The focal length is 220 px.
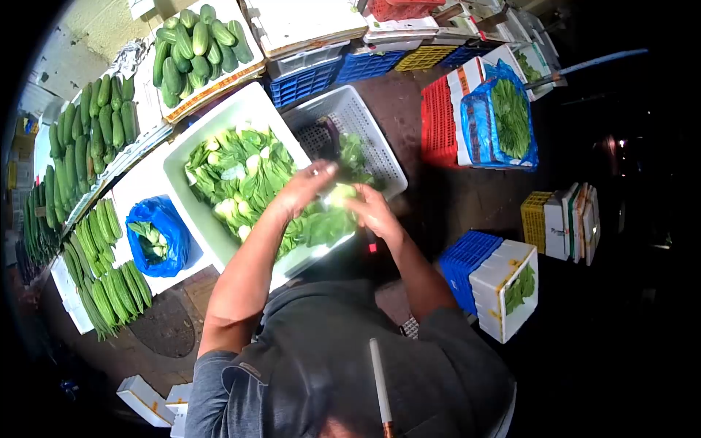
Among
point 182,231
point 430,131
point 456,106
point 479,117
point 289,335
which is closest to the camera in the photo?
point 289,335

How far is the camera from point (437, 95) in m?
1.275

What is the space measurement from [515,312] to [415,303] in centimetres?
151.5

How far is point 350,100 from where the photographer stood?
101.6 centimetres

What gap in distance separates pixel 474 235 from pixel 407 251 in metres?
1.385

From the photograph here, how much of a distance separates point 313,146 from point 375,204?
93.2 cm

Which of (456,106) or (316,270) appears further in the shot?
(456,106)

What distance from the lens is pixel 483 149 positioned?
938 millimetres

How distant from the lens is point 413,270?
43.5 cm

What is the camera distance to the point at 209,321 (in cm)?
27.2

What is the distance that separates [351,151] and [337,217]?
914mm

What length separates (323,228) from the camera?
475 mm

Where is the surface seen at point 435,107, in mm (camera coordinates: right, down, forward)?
(604, -695, 1309)

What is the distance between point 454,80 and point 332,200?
1.151m

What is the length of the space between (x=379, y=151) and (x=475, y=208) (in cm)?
104.7

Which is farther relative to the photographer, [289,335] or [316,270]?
[316,270]

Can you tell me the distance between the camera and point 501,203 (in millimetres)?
1747

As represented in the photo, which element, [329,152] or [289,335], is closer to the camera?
[289,335]

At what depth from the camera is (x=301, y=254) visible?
73.9 centimetres

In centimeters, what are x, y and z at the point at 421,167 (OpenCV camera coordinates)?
(53.7, -30.3, 149.4)

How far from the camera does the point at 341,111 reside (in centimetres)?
121.0

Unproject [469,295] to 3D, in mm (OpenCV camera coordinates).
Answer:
(877, 599, 1333)

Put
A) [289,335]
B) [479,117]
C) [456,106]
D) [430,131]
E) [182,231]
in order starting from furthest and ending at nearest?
1. [430,131]
2. [456,106]
3. [479,117]
4. [182,231]
5. [289,335]
